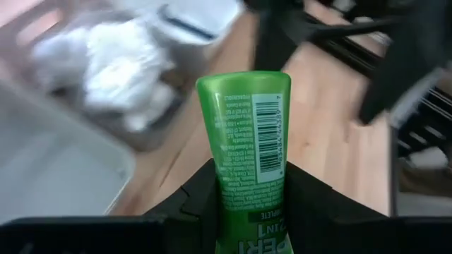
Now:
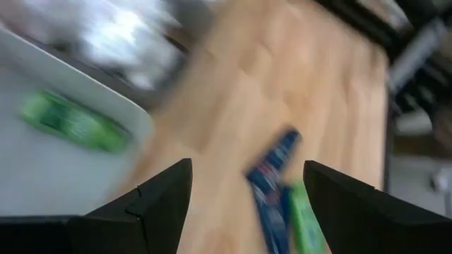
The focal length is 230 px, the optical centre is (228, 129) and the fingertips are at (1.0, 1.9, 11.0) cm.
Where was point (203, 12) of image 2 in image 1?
[196, 58]
